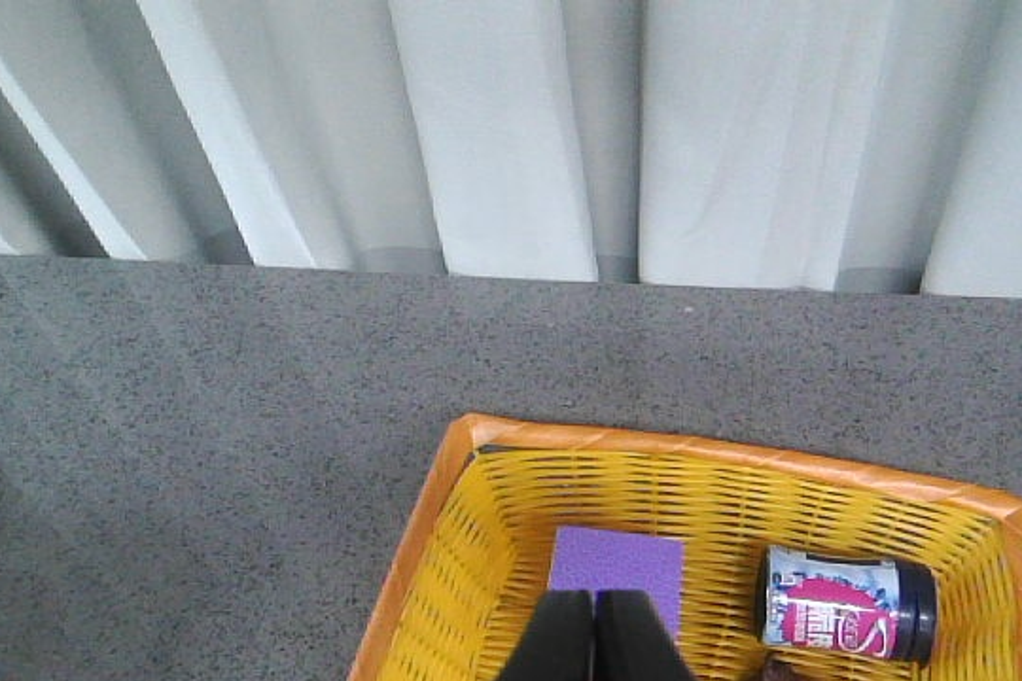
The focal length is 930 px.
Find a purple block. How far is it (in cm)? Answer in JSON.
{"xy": [595, 558], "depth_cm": 42.7}
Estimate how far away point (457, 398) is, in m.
0.56
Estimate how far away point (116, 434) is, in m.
0.56
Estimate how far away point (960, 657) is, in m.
0.43
